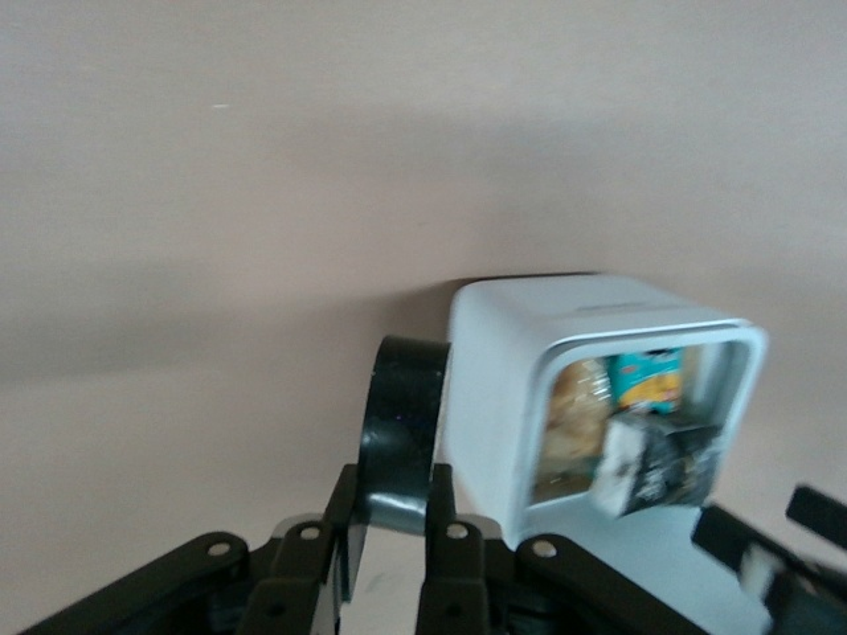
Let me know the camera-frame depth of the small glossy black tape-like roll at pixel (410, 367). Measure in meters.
about 0.136 meters
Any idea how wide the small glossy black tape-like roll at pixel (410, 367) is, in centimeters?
about 1.9 centimeters
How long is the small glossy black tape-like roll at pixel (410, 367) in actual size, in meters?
about 0.050 meters
